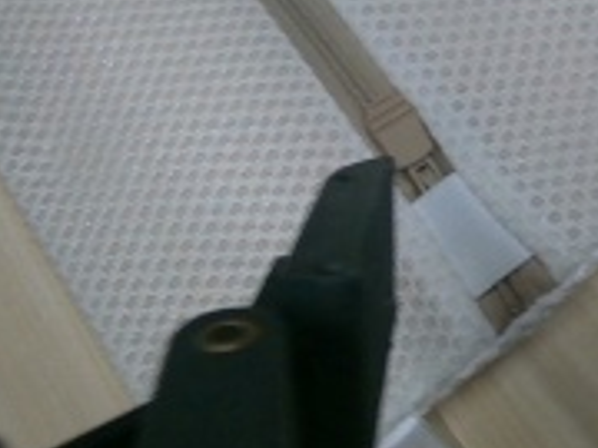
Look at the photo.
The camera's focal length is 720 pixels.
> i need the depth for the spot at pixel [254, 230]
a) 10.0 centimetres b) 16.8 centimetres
b) 16.8 centimetres
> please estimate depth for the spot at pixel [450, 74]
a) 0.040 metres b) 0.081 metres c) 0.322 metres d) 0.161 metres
d) 0.161 metres
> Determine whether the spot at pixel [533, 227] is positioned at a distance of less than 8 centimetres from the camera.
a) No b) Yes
a) No
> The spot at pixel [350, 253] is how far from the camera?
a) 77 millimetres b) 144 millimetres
a) 77 millimetres
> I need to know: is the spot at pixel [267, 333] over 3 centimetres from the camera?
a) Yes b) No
a) Yes
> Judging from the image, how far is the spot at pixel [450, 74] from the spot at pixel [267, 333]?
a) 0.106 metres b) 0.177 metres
a) 0.106 metres
